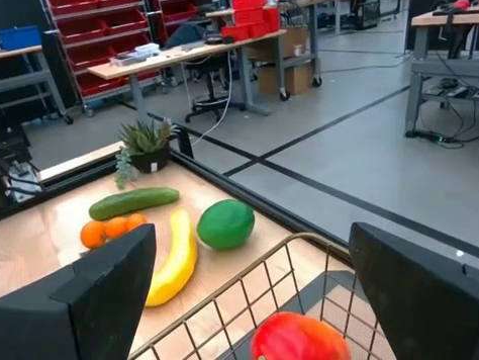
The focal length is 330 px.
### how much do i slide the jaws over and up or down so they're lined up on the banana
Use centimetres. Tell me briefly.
Shift it 7.4 cm left and 20.5 cm down.

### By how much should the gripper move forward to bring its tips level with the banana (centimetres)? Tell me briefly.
Around 24.4 cm forward.

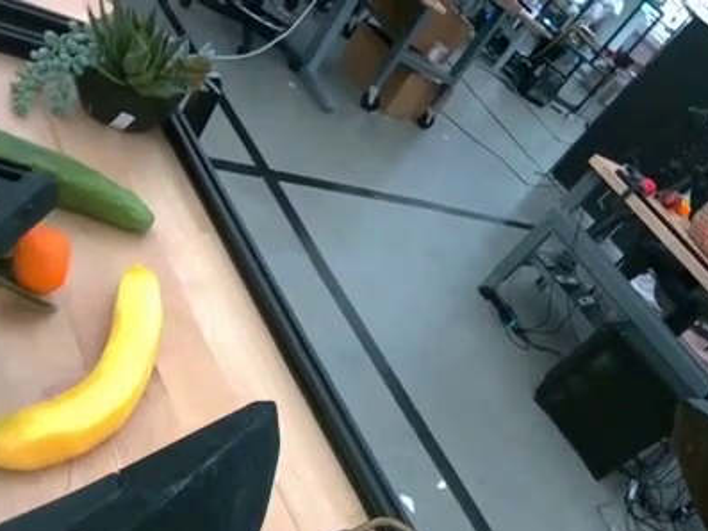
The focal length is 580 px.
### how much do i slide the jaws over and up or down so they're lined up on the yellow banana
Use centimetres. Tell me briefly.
Shift it 21.7 cm left and 11.2 cm down.

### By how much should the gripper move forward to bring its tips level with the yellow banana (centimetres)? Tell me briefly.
Around 17.5 cm forward.

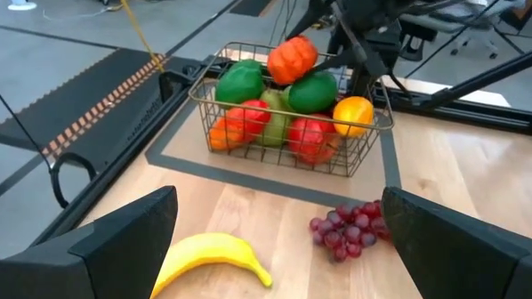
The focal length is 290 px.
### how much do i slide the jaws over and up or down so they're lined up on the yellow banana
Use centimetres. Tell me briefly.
Shift it 6.1 cm left and 15.8 cm down.

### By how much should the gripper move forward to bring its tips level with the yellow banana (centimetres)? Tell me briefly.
Around 17.3 cm forward.

